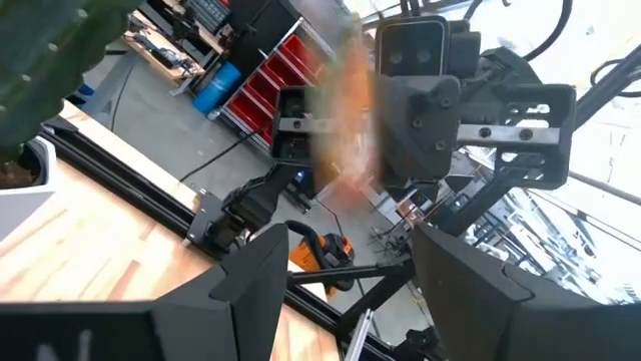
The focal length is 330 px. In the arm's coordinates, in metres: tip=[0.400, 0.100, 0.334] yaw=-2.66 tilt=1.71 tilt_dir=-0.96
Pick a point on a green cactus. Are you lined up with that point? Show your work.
Green cactus: pixel (56, 31)
Going straight down, the gripper lands: below the image
Offset right in the image ≈ -0.214 m
Offset up in the image ≈ 0.130 m
Image right, in the arm's axes = (cos(yaw), sin(yaw)) = (cos(-2.66), sin(-2.66)) = (-0.886, -0.463)
Image up, in the arm's axes = (-sin(yaw), cos(yaw)) = (0.463, -0.886)
Move = offset right · image right + offset up · image up = -0.214 · (-0.886, -0.463) + 0.130 · (0.463, -0.886) = (0.250, -0.016) m
New position = tip + move = (0.400, 0.100) + (0.250, -0.016) = (0.650, 0.084) m
Length of the move = √(0.250² + (-0.016)²) = 0.251 m
Lined up (within 0.02 m)? 0.251 ≥ 0.02, so no
